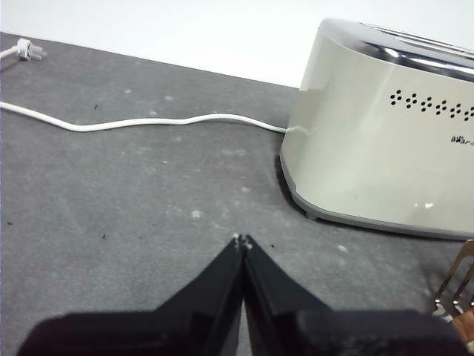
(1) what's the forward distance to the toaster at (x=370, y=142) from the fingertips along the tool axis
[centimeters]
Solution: Something like 17.5cm.
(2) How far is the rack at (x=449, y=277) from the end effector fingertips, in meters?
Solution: Estimated at 0.266m.
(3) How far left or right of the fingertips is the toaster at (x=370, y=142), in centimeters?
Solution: 11.3cm right, more or less.
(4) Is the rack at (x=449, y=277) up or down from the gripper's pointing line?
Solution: Move down.
